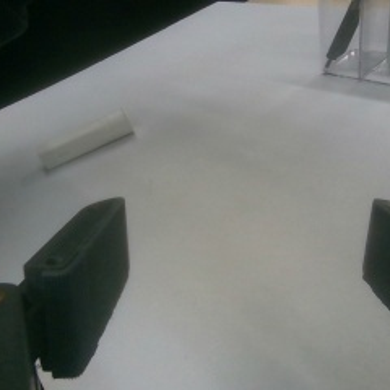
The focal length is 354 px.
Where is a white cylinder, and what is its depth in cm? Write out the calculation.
Location: (85, 140)
Opposite edges: (40, 160), (129, 120)
Span in the image = sqrt((129 - 40)^2 + (160 - 120)^2) = 98 px
Physical span: about 8.9 cm
Depth = focal length * physical span / span in the image = 354 * 8.9 / 98 = 32.1 cm
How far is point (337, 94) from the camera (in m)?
0.312
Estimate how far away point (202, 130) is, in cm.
31.9
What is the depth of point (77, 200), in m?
0.284
